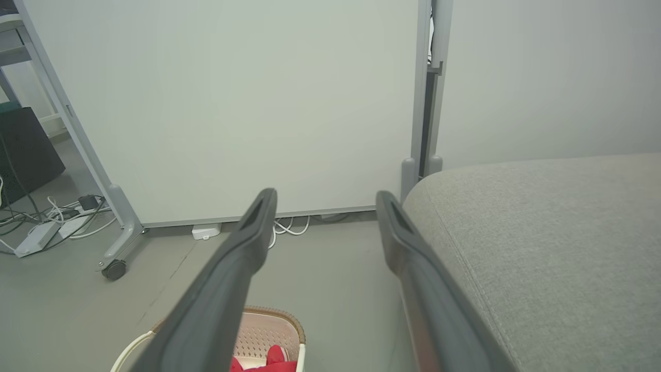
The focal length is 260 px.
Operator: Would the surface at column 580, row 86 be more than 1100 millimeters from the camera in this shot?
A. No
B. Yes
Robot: A. No
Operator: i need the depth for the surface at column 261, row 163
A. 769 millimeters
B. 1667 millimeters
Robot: A. 769 millimeters
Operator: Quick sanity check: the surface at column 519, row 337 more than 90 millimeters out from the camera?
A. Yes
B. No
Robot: A. Yes
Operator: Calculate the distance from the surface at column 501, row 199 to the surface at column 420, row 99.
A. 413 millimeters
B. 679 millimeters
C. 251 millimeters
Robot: A. 413 millimeters
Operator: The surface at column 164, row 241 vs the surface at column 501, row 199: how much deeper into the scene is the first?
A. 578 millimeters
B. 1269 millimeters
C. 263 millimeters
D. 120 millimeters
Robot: A. 578 millimeters
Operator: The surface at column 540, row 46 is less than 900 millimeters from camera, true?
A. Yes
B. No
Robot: A. Yes
